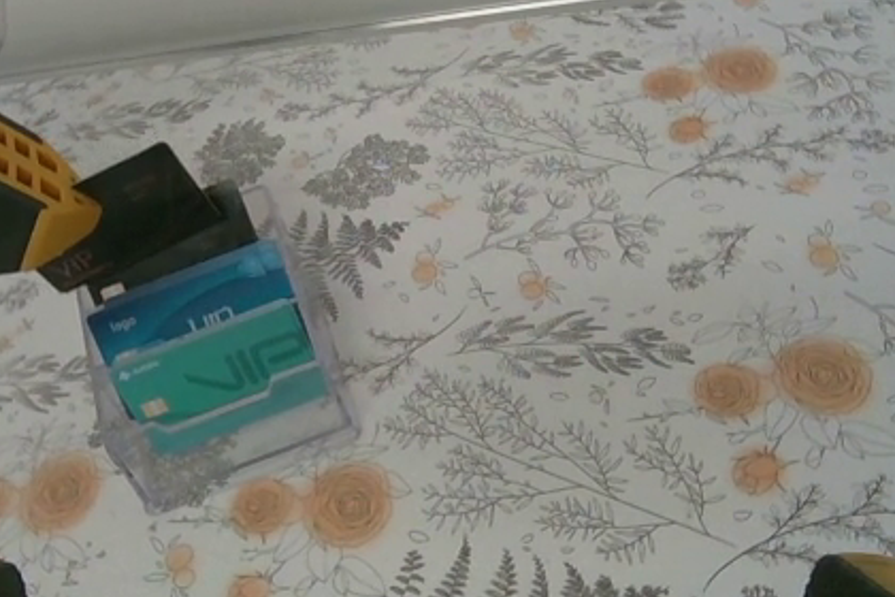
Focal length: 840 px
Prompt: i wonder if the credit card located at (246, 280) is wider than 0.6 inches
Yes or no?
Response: Yes.

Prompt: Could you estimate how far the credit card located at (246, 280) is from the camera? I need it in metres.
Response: That's 0.393 metres.

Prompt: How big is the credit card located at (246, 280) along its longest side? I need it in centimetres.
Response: Somewhere around 9.4 centimetres.

